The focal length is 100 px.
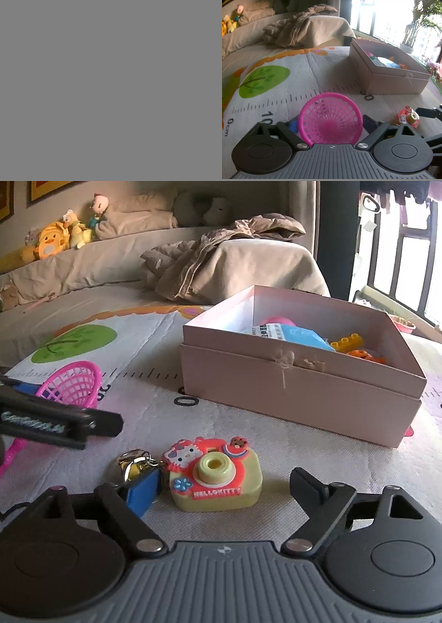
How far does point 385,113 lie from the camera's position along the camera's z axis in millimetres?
171

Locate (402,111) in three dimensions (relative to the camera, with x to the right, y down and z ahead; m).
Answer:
(0.125, 0.037, 0.150)

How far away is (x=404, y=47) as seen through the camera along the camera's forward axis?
1325 mm

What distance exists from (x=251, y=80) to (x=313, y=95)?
0.192 m

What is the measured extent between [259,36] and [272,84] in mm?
1027

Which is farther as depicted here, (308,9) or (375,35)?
(375,35)

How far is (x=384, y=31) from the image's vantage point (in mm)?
2096

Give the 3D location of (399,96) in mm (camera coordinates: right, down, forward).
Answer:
(162, 13, 208)

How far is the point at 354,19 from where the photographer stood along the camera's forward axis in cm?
288.9

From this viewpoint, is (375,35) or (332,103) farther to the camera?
(375,35)

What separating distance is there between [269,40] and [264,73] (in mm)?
608

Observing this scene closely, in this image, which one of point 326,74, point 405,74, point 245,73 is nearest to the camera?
point 405,74

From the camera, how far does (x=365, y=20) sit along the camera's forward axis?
2.495 metres

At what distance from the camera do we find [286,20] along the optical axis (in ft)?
2.246

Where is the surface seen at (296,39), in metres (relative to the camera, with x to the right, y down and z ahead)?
(-0.215, -0.305, 0.534)

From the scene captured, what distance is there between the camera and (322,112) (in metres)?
0.130

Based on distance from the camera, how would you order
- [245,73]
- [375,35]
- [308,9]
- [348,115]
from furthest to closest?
[375,35]
[308,9]
[245,73]
[348,115]

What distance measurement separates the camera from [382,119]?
0.162 metres

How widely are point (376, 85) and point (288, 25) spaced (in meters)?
0.672

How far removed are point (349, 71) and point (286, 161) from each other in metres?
0.255

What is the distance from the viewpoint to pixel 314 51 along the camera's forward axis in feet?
1.121

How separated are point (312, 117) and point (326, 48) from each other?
12.11 inches

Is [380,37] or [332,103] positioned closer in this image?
[332,103]
